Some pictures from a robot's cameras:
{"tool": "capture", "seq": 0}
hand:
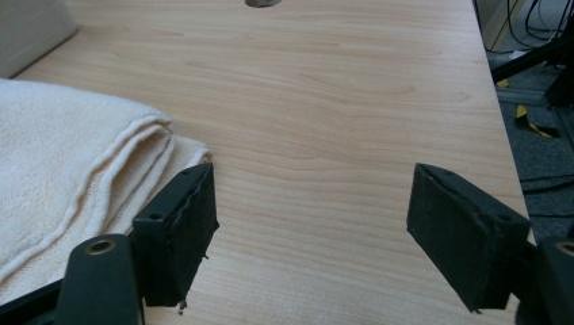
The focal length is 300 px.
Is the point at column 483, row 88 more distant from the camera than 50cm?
No
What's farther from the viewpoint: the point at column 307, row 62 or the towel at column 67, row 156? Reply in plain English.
Of the pair the point at column 307, row 62 and the towel at column 67, row 156, the one farther out is the point at column 307, row 62.
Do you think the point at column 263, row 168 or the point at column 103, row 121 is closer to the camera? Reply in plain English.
Weighing the point at column 263, row 168 against the point at column 103, row 121 for camera distance, the nearer is the point at column 103, row 121.
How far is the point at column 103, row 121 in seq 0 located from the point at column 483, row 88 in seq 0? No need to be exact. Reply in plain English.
The distance of the point at column 103, row 121 in seq 0 from the point at column 483, row 88 in seq 0 is about 27cm.
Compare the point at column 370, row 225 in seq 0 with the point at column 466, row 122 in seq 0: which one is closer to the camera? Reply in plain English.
For the point at column 370, row 225 in seq 0 versus the point at column 466, row 122 in seq 0, closer to the camera is the point at column 370, row 225 in seq 0.
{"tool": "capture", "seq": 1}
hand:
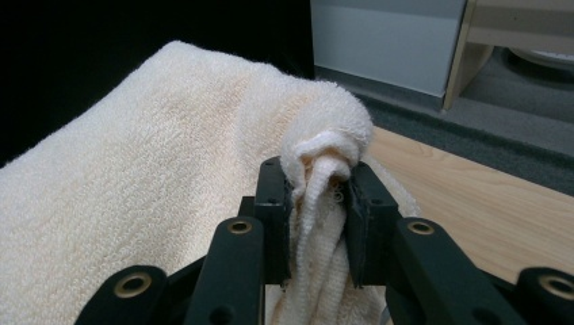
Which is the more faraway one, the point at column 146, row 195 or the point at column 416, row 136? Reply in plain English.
Between the point at column 146, row 195 and the point at column 416, row 136, the more distant from the lens is the point at column 416, row 136.
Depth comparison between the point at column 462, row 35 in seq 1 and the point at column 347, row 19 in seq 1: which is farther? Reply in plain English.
From the camera's viewpoint, the farther of the point at column 462, row 35 in seq 1 and the point at column 347, row 19 in seq 1 is the point at column 347, row 19 in seq 1.
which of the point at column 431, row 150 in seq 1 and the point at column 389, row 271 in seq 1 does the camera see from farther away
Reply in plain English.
Comparing how far the point at column 431, row 150 in seq 1 and the point at column 389, row 271 in seq 1 are from the camera, the farther is the point at column 431, row 150 in seq 1.
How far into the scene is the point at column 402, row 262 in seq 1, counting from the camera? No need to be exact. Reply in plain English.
The camera sees the point at column 402, row 262 in seq 1 at a depth of 7cm.
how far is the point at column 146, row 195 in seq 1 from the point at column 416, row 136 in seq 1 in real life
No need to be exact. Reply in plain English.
The point at column 416, row 136 in seq 1 and the point at column 146, row 195 in seq 1 are 135cm apart.
